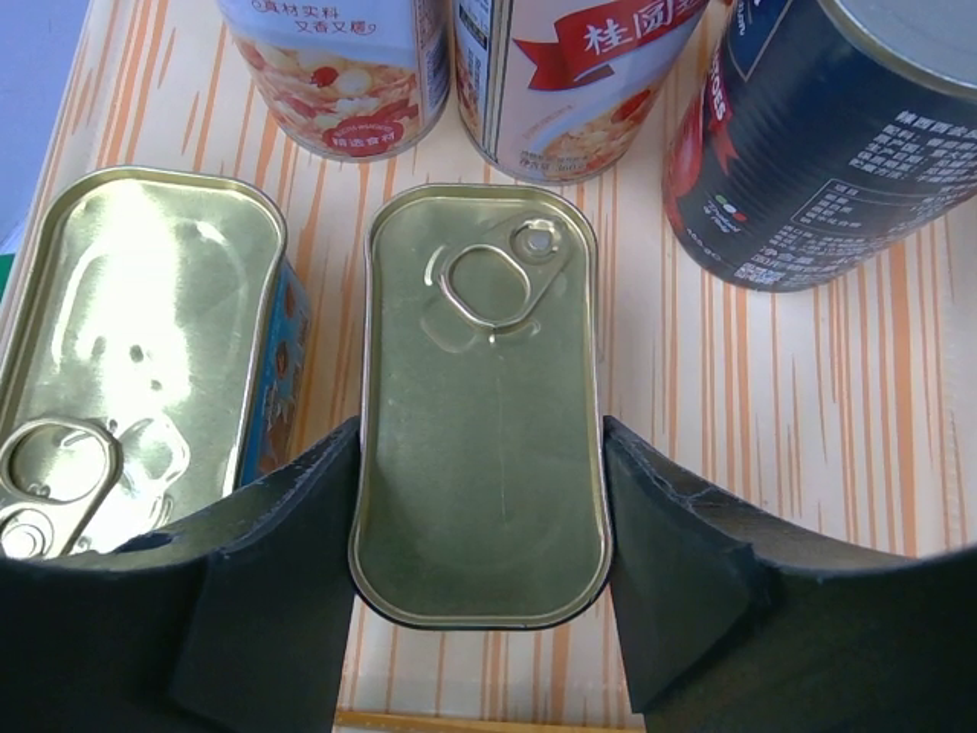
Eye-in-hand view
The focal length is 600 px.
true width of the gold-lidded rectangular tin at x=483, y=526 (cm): 5.1
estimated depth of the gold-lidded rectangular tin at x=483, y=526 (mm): 124
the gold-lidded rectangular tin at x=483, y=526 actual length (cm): 9.7
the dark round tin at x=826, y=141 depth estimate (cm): 11.5
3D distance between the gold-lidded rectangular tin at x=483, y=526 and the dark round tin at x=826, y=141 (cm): 10.2
